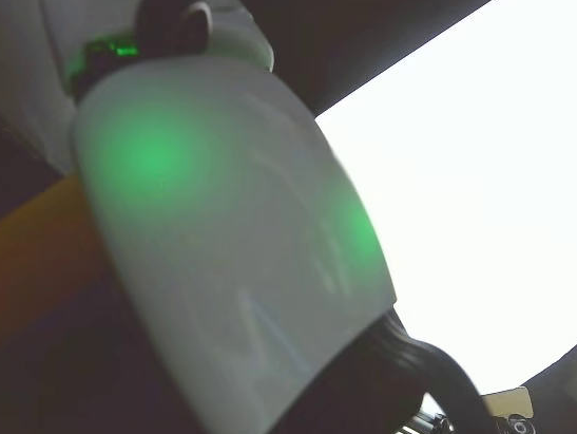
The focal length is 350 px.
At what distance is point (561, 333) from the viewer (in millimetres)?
535

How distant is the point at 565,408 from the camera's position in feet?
4.701

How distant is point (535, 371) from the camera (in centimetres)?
56.1

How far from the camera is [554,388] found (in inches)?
58.11

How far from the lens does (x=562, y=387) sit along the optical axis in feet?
4.795

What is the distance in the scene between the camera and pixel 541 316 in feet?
1.653

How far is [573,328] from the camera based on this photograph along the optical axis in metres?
0.538
